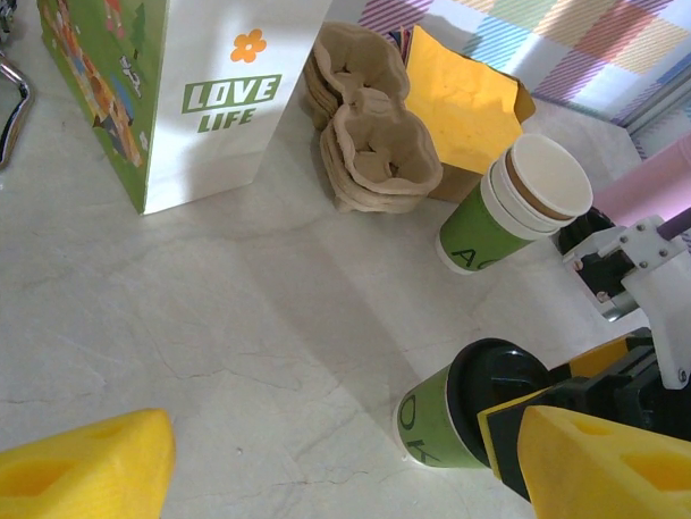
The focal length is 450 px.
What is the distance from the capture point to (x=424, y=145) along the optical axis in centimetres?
44.2

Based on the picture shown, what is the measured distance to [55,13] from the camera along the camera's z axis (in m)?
0.36

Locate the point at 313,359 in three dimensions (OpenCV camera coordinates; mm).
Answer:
(-27, 84, 374)

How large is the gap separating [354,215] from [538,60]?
1.622 feet

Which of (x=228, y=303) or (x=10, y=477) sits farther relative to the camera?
(x=228, y=303)

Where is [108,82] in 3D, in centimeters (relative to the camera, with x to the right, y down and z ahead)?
(-17.3, -12.9, 32.2)

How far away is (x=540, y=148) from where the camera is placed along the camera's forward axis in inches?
15.82

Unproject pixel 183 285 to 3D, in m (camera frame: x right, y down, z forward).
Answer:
(-0.131, 0.021, 0.358)

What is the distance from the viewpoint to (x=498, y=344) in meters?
0.31

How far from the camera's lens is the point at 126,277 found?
342mm

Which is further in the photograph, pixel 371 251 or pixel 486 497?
pixel 371 251

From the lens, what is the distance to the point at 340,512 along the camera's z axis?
1.069 feet

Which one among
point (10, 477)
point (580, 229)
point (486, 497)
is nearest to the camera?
point (10, 477)

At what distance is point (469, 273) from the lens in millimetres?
483

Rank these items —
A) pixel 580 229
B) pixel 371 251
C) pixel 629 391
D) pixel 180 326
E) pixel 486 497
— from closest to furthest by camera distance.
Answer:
1. pixel 629 391
2. pixel 180 326
3. pixel 486 497
4. pixel 371 251
5. pixel 580 229

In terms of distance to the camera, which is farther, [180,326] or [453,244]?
[453,244]

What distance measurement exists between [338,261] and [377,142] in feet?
0.45

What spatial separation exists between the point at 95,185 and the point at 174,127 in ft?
0.39

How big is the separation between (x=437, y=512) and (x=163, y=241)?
1.031 feet

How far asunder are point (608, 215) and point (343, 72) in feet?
1.40

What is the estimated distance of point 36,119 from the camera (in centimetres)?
37.3

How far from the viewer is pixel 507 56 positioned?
0.72m

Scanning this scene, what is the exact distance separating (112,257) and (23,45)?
0.753 feet
